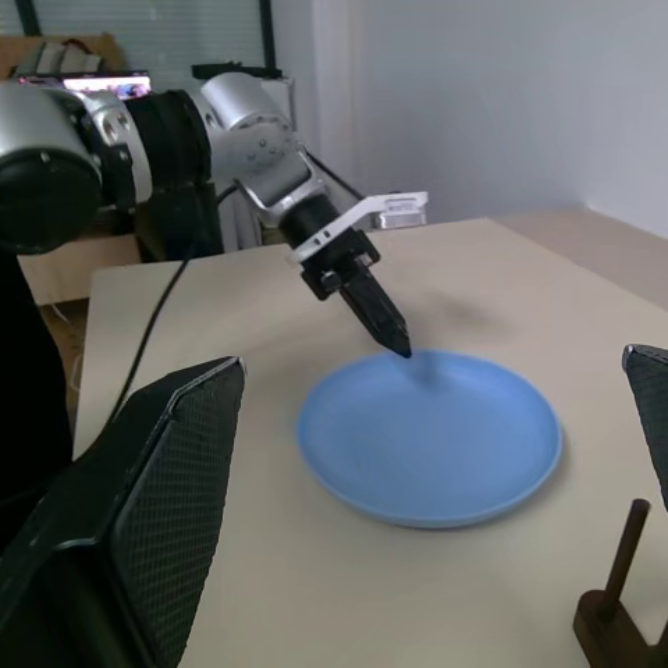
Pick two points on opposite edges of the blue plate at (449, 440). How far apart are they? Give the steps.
True span ~ 17.9 cm
Edge pixels: (299, 440), (561, 440)
Span in the image = 561 - 299 = 262 px
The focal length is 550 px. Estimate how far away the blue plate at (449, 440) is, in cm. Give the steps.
Depth = focal length * true span / span in the image = 550 * 17.9 / 262 = 37.6 cm
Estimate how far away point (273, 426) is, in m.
0.414
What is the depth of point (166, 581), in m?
0.066
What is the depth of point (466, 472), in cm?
36.2
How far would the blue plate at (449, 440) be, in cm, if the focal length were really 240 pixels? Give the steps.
Depth = focal length * true span / span in the image = 240 * 17.9 / 262 = 16.4 cm
